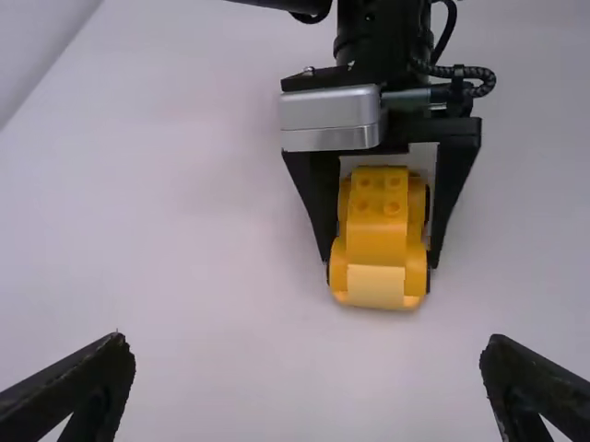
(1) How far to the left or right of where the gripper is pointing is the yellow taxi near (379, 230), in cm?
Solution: Right: 4.0 centimetres.
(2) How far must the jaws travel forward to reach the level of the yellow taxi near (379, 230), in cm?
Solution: 10.2 centimetres.
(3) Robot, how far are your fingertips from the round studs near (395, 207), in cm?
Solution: 11.9 centimetres.
